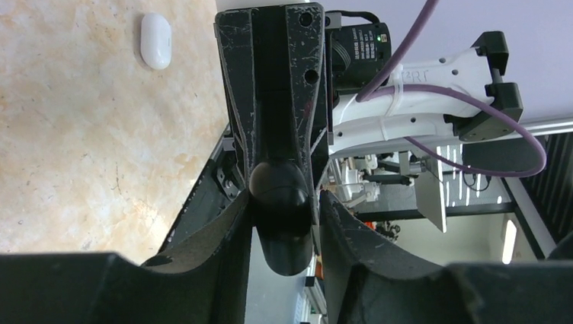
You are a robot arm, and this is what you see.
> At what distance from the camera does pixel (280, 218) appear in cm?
13.0
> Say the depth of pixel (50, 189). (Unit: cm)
25.9
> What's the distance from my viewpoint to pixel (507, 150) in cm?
88.6
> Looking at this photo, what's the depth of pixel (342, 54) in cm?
27.4
